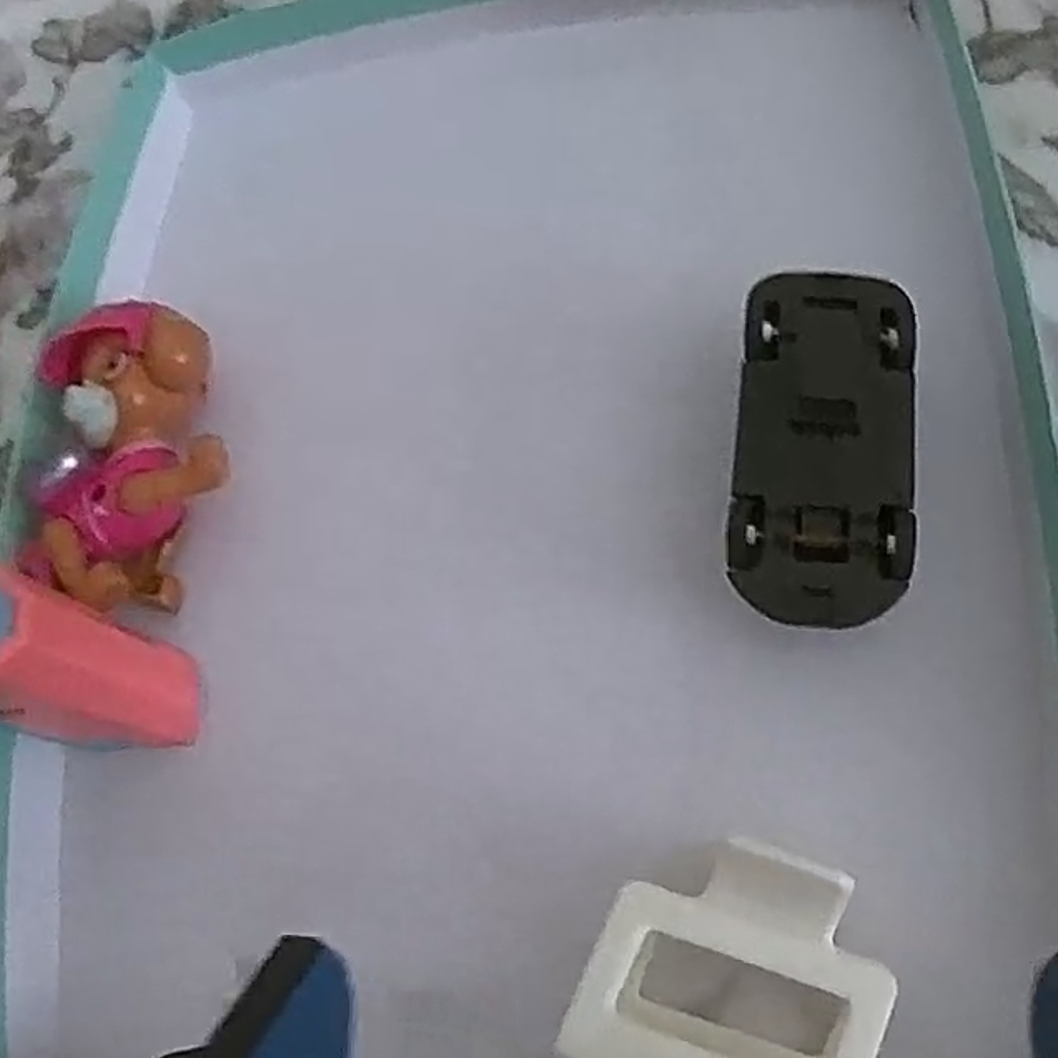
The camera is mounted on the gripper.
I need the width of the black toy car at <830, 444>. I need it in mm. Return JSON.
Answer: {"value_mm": 34}
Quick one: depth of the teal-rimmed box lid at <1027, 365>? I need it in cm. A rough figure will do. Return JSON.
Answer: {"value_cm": 19}
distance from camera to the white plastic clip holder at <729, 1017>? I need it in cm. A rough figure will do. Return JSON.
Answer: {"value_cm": 17}
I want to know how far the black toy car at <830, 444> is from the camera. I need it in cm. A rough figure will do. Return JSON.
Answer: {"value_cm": 19}
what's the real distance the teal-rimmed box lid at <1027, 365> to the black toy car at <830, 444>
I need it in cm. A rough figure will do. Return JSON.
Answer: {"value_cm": 4}
